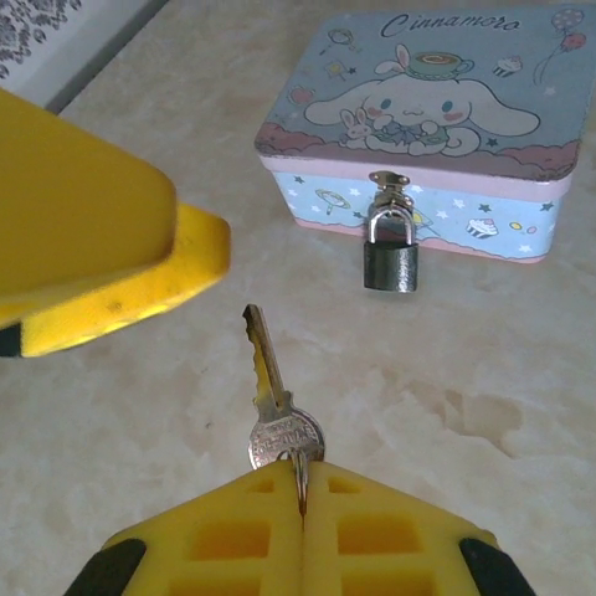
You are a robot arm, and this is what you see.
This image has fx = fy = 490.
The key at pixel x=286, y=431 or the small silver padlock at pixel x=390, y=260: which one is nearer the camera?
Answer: The key
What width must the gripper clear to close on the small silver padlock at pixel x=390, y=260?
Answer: 28 millimeters
